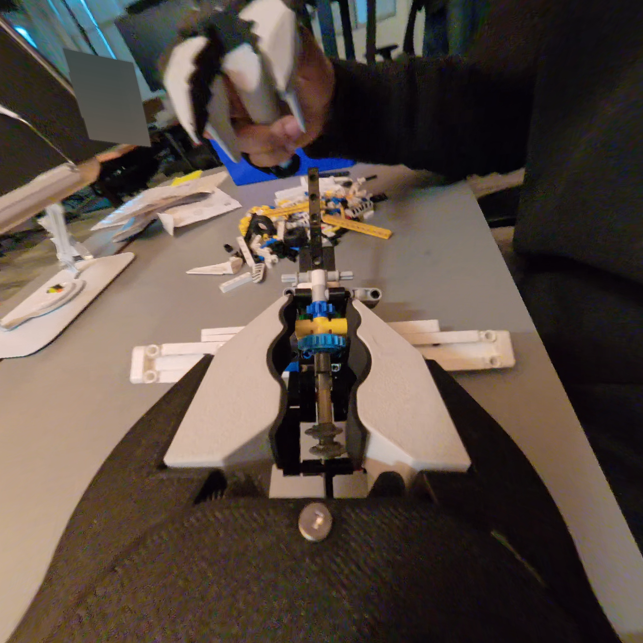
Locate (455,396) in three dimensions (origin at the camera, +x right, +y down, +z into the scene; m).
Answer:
(0.038, 0.021, 0.080)

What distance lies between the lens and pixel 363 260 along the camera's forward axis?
0.312 m

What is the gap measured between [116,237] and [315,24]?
7.744 feet

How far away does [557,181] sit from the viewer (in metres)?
0.207

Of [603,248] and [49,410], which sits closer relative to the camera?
[603,248]

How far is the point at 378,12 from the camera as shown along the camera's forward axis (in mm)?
4428

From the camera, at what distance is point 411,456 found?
0.064 m

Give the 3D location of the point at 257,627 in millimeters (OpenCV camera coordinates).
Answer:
(-9, 42, 38)

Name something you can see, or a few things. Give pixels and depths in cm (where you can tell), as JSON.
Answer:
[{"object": "building-toy assembly", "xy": [321, 326], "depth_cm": 13.0}, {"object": "blue bin", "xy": [246, 168]}, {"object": "black holed beam", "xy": [314, 216], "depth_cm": 17.3}, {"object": "white stand", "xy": [51, 296], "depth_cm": 42.6}, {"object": "grey tabletop", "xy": [441, 267], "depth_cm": 27.2}, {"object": "yellow beam", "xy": [360, 226], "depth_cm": 34.7}]

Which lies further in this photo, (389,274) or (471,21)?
(471,21)

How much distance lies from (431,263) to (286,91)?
0.625 ft

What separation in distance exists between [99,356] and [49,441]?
0.311ft

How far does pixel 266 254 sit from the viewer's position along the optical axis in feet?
1.186

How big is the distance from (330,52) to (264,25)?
174.8 centimetres

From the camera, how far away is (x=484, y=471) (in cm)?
6.2

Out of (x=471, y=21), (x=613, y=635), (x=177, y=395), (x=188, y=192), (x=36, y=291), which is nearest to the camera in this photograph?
(x=613, y=635)

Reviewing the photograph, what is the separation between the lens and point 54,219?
41.8 centimetres

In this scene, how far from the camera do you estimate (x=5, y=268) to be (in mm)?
3137
